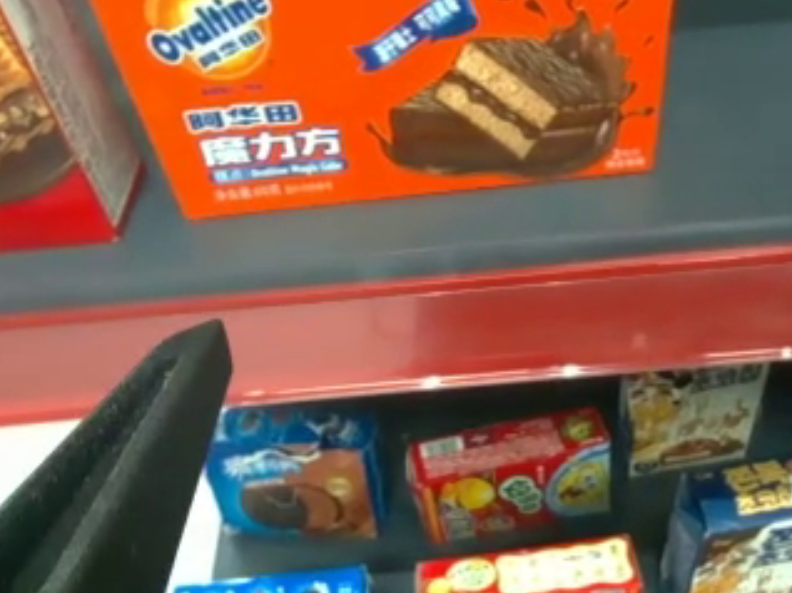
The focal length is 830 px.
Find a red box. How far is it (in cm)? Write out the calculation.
Location: (511, 477)
Endpoints: (414, 496), (609, 457)
Size in the image = √((609 - 414)² + (496 - 457)²) = 199 px
Actual size ≈ 14.2 cm
Depth = focal length × actual size / size in the image = 830 × 14.2 / 199 = 59.2 cm
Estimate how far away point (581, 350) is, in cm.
28.1
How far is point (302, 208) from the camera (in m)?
0.288
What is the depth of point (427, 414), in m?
0.609
